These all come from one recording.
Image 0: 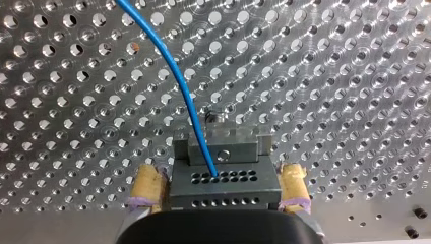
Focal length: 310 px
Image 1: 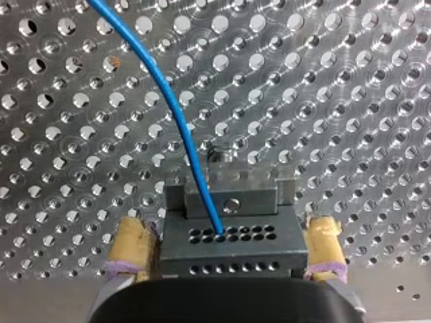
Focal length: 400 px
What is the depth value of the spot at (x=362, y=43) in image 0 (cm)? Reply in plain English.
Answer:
The depth is 23.6 cm.
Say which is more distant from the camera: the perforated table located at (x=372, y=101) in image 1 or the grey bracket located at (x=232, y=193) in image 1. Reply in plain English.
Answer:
The perforated table.
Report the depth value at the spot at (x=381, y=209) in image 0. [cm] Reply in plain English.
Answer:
Roughly 31.8 cm from the viewpoint.
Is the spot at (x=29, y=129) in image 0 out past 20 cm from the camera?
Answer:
yes
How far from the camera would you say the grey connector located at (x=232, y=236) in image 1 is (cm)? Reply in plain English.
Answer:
Maybe 12.3 cm.
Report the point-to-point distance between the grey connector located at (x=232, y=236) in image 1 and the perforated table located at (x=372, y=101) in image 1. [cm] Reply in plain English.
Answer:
I'd say 16.5 cm.
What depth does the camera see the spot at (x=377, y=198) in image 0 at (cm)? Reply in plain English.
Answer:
About 31.0 cm from the camera.
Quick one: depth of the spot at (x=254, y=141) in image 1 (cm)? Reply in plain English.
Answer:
Looks like 25.8 cm.
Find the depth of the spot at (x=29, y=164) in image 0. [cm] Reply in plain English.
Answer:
It's 27.3 cm away.
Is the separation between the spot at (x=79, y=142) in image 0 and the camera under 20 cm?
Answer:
no
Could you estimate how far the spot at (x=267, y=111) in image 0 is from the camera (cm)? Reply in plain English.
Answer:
I'd estimate 26.1 cm.
